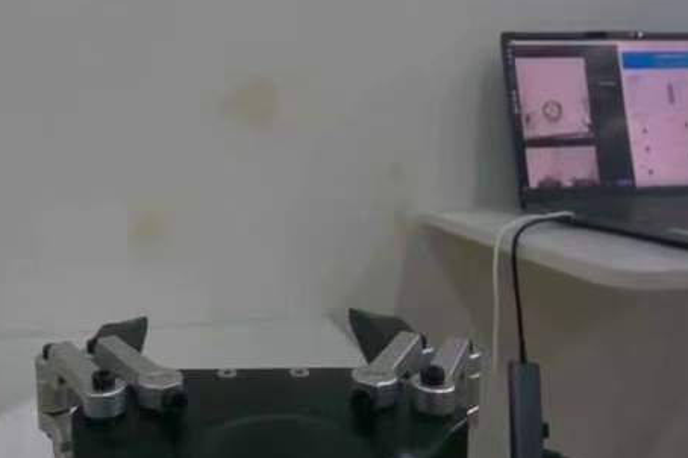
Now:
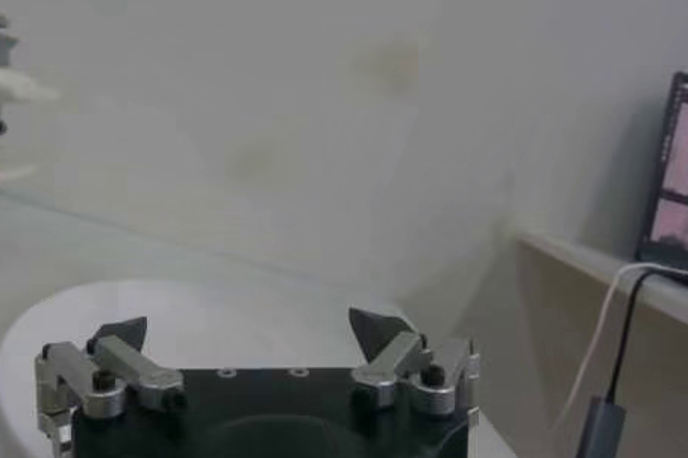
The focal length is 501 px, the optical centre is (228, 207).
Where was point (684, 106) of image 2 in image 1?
[517, 61]
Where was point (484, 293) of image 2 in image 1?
[408, 281]
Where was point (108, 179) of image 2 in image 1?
[15, 291]
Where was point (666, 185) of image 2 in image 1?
[526, 135]
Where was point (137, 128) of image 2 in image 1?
[27, 233]
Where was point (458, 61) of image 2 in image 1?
[309, 79]
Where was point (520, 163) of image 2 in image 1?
[397, 152]
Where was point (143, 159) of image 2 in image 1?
[43, 262]
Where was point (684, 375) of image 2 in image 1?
[606, 297]
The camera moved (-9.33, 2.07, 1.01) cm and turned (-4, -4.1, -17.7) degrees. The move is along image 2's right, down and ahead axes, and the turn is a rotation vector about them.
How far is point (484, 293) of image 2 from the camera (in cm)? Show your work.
Match in image 1: (408, 281)
Lens distortion: small
Corrected for the turn = (408, 281) rotated by (4, 4.1, 17.7) degrees = (420, 305)
Shift in x = 420 − 484 = -64 px
Pixels from centre = 420 − 228 = 192 px
Depth = (focal length × move right − pixels from centre × move ahead) / shift = (501 × (-9.33) − 192 × 1.01) / (-64) = (-4674.33 − 193.92) / (-64) = -4868.25 / (-64) = 76.1 cm
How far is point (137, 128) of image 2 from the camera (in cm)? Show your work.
Match in image 1: (27, 233)
Lens distortion: small
Corrected for the turn = (27, 233) rotated by (4, 4.1, 17.7) degrees = (73, 143)
Shift in x = 73 − 137 = -64 px
Pixels from centre = 73 − 228 = -155 px
Depth = (focal length × move right − pixels from centre × move ahead) / shift = (501 × (-9.33) − (-155) × 1.01) / (-64) = (-4674.33 − (-156.55)) / (-64) = -4517.78 / (-64) = 70.6 cm
